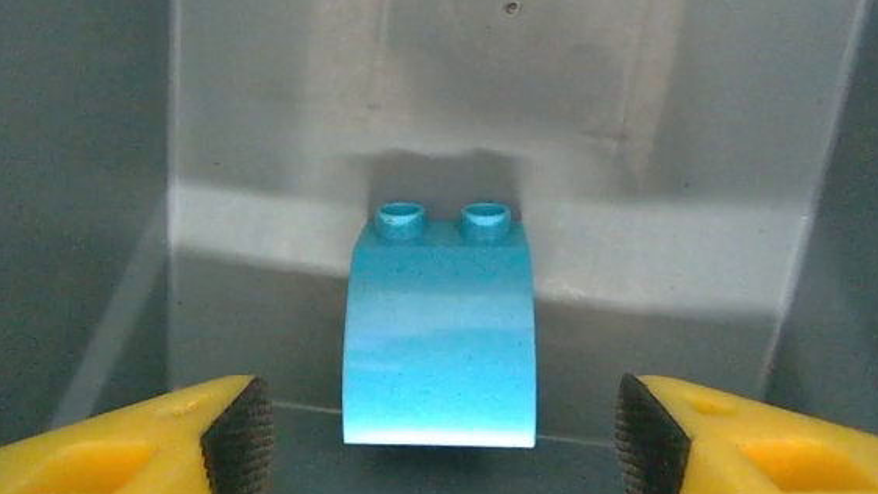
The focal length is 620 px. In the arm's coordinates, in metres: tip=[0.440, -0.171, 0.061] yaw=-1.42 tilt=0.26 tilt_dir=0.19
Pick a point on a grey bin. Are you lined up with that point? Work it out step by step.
Grey bin: at (647, 25)
Spot straight below the gripper: (444, 387)
Gap right in the picture ≈ 0.038 m
Gap up in the picture ≈ 0.057 m
Picture right, in the arm's axes = (cos(yaw), sin(yaw)) = (cos(-1.42), sin(-1.42)) = (0.150, -0.989)
Picture up, in the arm's axes = (-sin(yaw), cos(yaw)) = (0.989, 0.150)
Move = gap right * picture right + gap up * picture up = 0.038 * (0.150, -0.989) + 0.057 * (0.989, 0.150) = (0.062, -0.029) m
Target = tip + move = (0.440, -0.171) + (0.062, -0.029) = (0.502, -0.200) m
Length of the move = sqrt(0.062^2 + (-0.029)^2) = 0.068 m
Lined up (within 0.02 m)? 0.068 >= 0.02, so no
